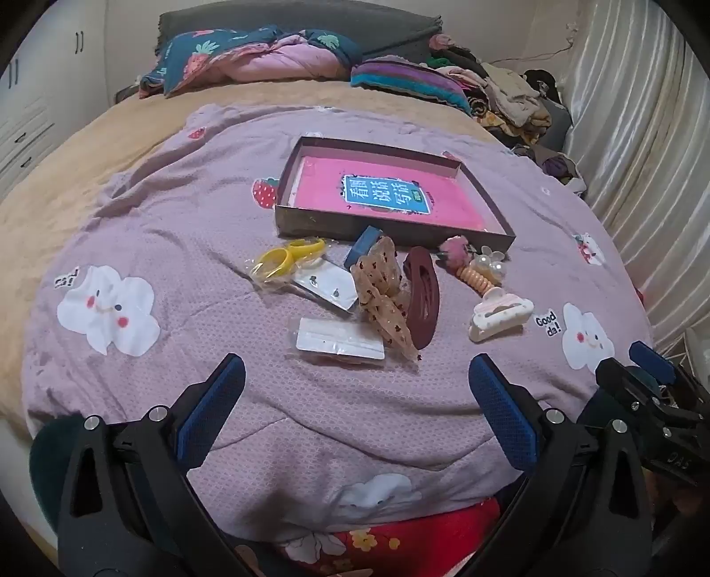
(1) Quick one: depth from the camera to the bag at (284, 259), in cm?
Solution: about 25.1 centimetres
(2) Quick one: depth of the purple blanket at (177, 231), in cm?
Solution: about 27.4 centimetres
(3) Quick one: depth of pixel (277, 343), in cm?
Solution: about 21.4 centimetres
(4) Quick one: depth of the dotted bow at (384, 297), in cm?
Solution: about 21.7 centimetres
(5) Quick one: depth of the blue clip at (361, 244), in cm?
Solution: about 26.3 centimetres
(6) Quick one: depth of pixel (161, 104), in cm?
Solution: about 73.9 centimetres
